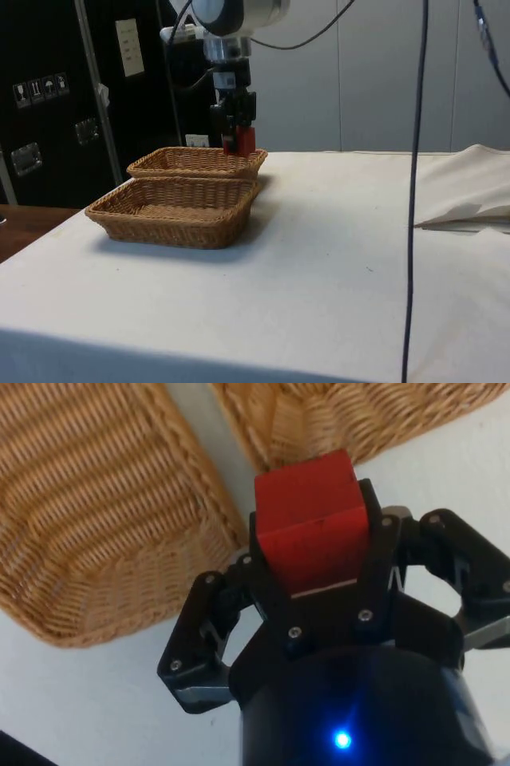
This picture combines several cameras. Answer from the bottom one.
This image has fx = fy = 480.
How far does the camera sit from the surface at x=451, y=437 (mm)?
352 mm.

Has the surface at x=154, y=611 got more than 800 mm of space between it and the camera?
Nope.

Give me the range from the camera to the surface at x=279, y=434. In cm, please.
31.0 cm.

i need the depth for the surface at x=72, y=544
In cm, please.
40.3 cm.

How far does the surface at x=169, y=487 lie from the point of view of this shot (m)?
0.369 m.

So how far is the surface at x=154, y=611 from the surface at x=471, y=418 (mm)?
272 mm.

